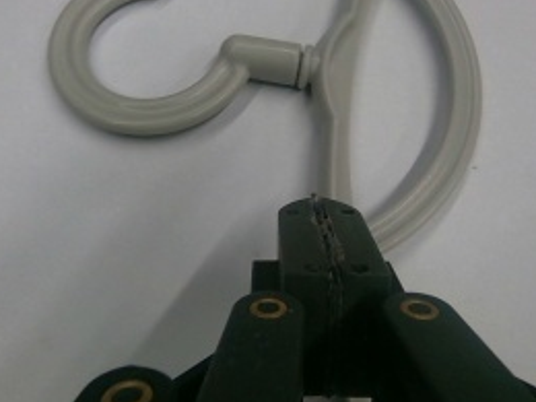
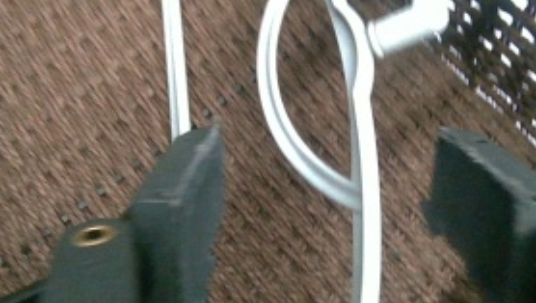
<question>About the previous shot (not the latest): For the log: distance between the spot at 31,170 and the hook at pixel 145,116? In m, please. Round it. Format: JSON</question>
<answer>{"estimate_m": 0.04}</answer>
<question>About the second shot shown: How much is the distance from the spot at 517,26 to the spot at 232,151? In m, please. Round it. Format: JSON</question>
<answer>{"estimate_m": 0.15}</answer>
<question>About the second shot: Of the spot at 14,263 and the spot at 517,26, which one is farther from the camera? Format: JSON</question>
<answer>{"estimate": "spot at 14,263"}</answer>
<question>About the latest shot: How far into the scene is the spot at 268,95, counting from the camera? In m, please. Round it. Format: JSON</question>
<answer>{"estimate_m": 0.22}</answer>
